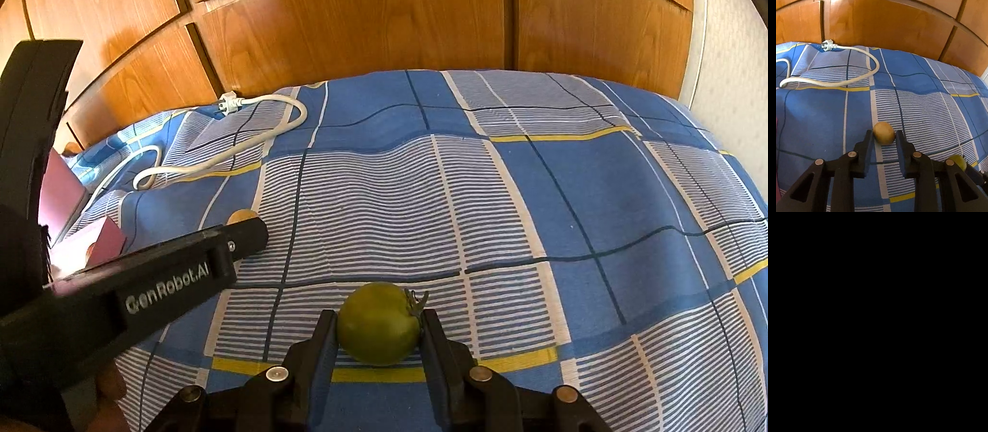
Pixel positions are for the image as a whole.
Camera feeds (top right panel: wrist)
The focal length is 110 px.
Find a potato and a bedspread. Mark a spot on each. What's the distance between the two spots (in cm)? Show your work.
Potato: at (884, 133), depth: about 11.1 cm
Bedspread: at (920, 105), depth: about 16.9 cm
Gap in the image plane: about 6.5 cm
Depth gap = 16.9 - 11.1 = 5.8 cm
Straight-line distance = sqrt(gap in the image plane^2 + depth gap^2) = sqrt(6.5^2 + 5.8^2) = 8.7 cm
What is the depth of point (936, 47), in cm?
29.8
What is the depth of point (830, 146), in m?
0.11
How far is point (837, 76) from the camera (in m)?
0.16
